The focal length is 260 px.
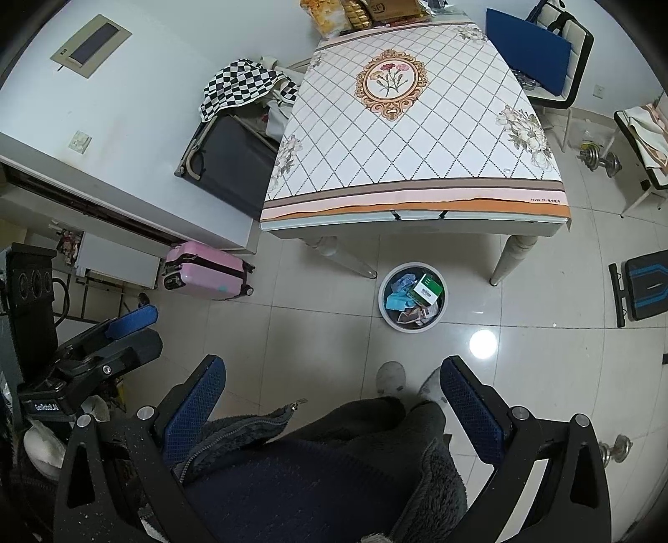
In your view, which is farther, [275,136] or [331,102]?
[275,136]

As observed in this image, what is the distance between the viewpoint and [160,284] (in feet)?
5.84

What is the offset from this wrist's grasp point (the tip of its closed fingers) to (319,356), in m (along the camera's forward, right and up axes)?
(0.963, -0.077, -0.279)

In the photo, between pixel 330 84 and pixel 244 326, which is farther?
pixel 244 326

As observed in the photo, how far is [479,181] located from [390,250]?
0.67m

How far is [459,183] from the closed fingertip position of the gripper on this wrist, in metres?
0.40

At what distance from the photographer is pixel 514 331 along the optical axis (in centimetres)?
78.0

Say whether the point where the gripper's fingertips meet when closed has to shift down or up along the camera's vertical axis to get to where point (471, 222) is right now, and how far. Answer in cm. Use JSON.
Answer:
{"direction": "up", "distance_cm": 14.2}

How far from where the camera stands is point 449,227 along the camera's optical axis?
426 mm

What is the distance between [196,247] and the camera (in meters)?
1.02

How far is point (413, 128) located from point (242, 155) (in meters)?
0.89

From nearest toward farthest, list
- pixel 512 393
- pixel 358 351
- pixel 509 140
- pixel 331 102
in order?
pixel 509 140
pixel 331 102
pixel 512 393
pixel 358 351

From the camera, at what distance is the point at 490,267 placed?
864 mm

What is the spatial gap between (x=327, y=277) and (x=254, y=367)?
59.4 cm

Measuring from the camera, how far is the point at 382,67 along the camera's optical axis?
517mm

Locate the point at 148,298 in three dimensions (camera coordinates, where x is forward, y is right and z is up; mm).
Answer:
(1792, -1627, -117)

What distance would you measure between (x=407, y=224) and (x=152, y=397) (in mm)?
2311

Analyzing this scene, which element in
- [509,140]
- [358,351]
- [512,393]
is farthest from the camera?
[358,351]

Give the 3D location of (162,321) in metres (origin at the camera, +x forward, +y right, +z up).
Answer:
(1.680, -1.371, -0.291)

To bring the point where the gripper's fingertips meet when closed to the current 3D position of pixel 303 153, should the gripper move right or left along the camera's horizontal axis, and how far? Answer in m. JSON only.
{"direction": "left", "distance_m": 0.079}

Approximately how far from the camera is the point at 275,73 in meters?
0.89

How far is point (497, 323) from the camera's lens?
81.5cm

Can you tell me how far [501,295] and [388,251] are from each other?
0.50m

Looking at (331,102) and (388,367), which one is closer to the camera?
(331,102)

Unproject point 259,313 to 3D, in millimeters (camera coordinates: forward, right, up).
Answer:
(1268, -390, -148)

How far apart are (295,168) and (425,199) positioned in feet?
1.00

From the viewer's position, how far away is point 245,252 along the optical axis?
52.63 inches
